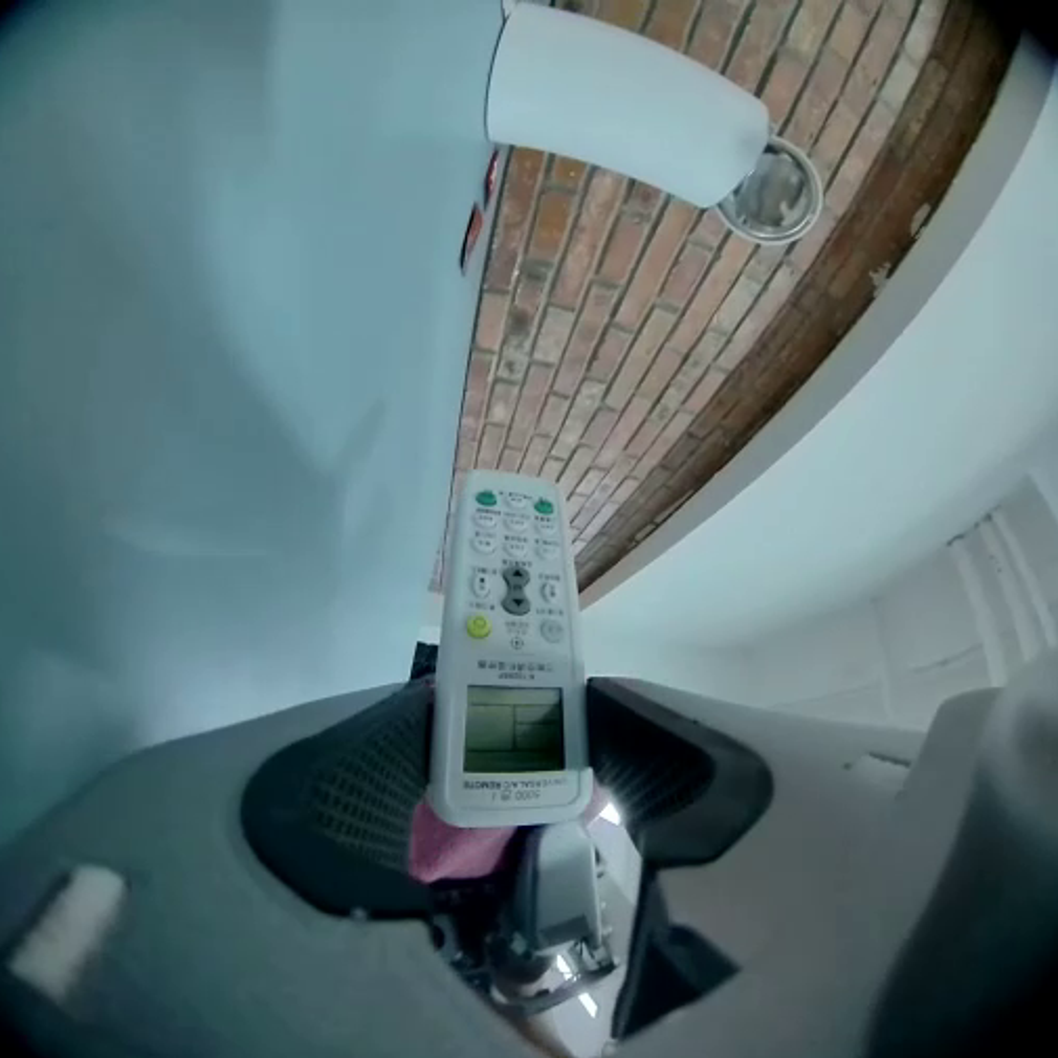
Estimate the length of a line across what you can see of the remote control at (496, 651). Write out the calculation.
Physical size ≈ 4.4 cm
Edge pixels: (439, 647), (579, 657)
Size in the image = √((579 − 439)² + (657 − 647)²) = 140 px
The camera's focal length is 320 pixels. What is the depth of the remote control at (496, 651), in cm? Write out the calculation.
Depth = focal length × physical size ÷ size in the image = 320 × 4.4 ÷ 140 = 10.1 cm
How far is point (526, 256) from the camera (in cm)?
41.7
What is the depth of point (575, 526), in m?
1.056
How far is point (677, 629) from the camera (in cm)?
155.4
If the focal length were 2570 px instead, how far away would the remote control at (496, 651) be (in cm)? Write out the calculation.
Depth = focal length × physical size ÷ size in the image = 2570 × 4.4 ÷ 140 = 80.8 cm
